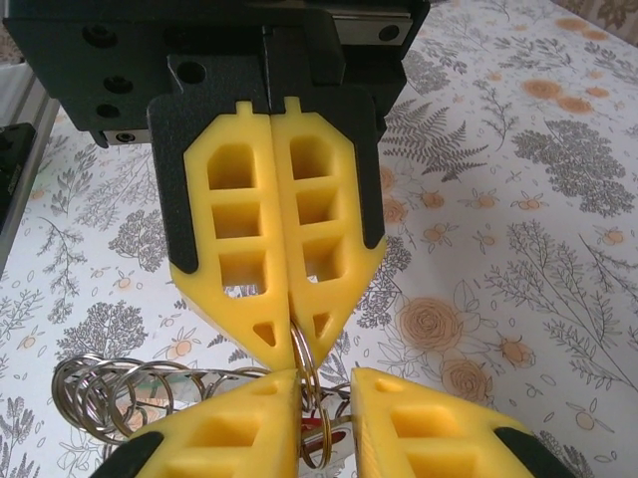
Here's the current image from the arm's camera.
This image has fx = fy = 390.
Operator: From the camera, how far is pixel (216, 420)? I need it in meters. Leave out the unit.
Robot: 0.070
Operator: For this image, is the camera closer to pixel (109, 251) or not, when compared with pixel (394, 135)?
Robot: yes
Operator: Given 0.4 metres, is pixel (39, 369) nearer the camera than that?
Robot: yes
Operator: How far off is pixel (30, 458) from whoever took this picture? I need it in meters. Leave out the unit.
Robot: 0.224
